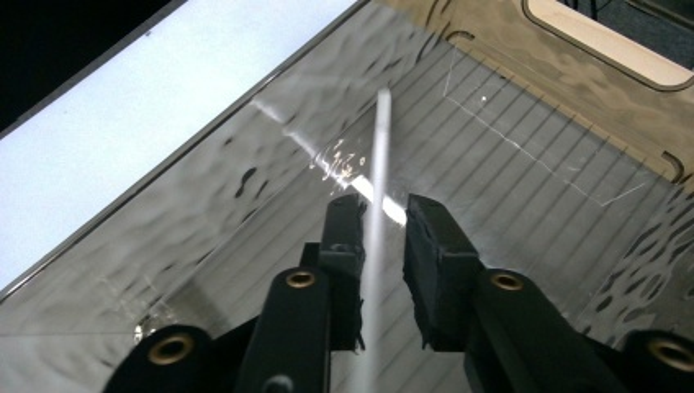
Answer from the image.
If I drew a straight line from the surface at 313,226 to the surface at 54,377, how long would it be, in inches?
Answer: About 4.5 inches
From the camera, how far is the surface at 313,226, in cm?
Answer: About 18.5 centimeters
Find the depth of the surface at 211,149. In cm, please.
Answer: About 13.1 centimeters
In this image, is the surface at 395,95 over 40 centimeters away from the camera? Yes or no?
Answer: No
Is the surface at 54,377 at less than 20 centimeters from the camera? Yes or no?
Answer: Yes
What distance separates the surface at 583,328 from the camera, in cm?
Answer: About 16.1 centimeters
